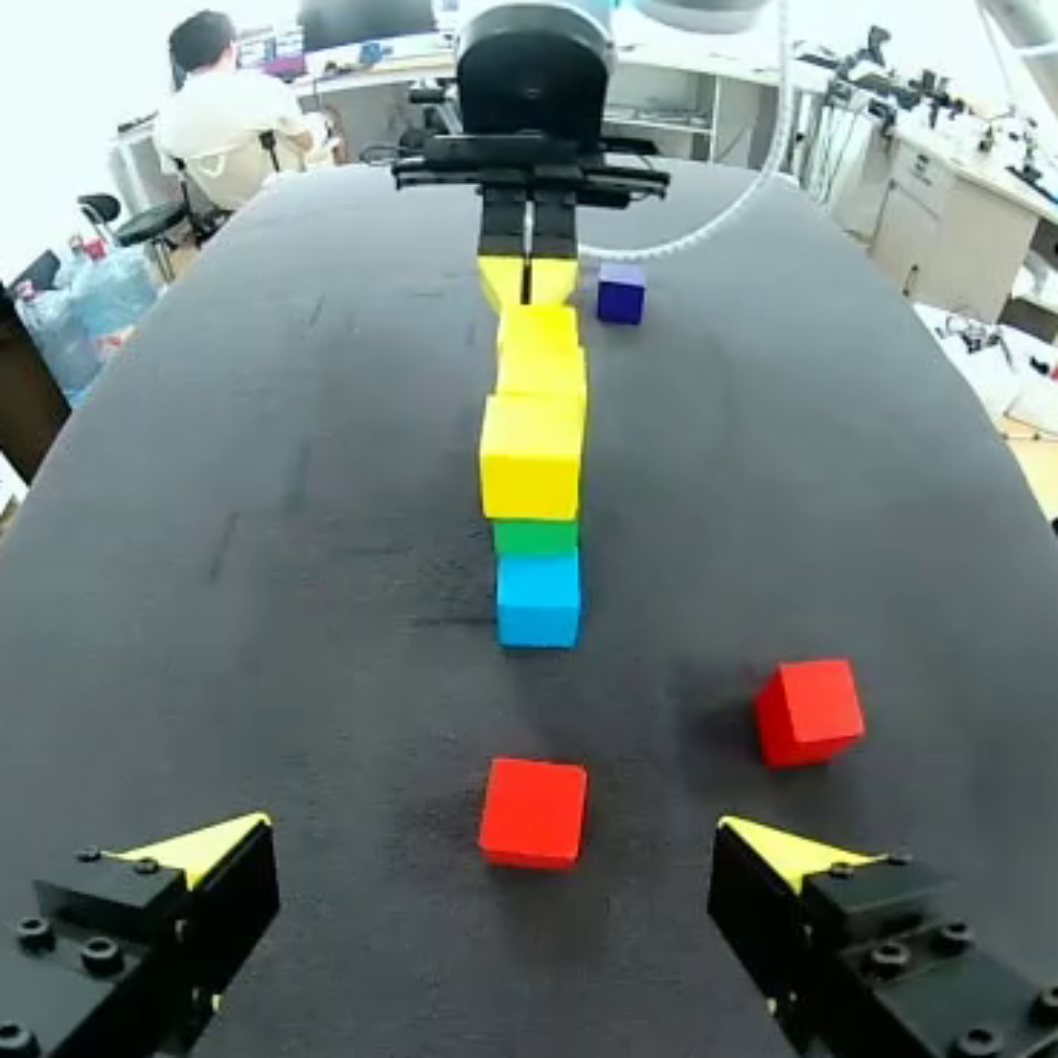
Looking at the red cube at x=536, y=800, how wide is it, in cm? 3.1 centimeters, roughly.
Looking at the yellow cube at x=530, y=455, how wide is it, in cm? 2.9 centimeters, roughly.
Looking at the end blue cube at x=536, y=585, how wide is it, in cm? 2.9 centimeters, roughly.
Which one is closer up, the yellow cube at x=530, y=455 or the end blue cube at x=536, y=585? The yellow cube is the nearer one.
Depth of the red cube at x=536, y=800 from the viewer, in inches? That's 7.1 inches.
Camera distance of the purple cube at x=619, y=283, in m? Close to 0.343 meters.
